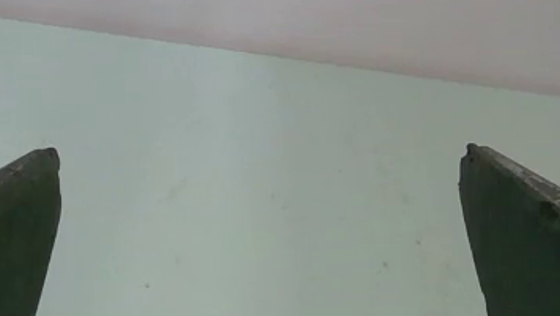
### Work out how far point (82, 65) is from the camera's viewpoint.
70.3 centimetres

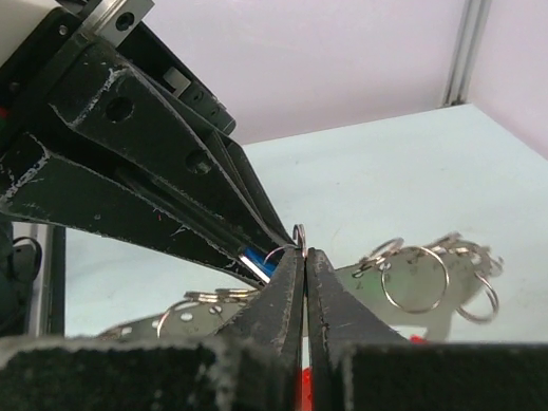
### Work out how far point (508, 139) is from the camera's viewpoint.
72.3 centimetres

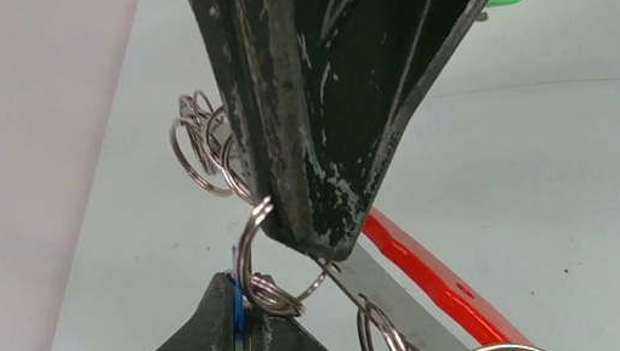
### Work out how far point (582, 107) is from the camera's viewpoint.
37.8 centimetres

